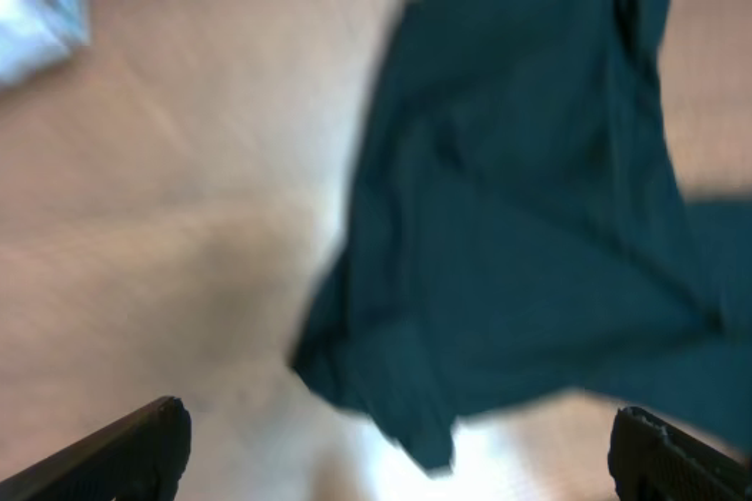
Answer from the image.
The distance between the camera and the black garment at (533, 278) comes out to 17.2 inches.
Measured against the claw, the black garment at (533, 278) lies right.
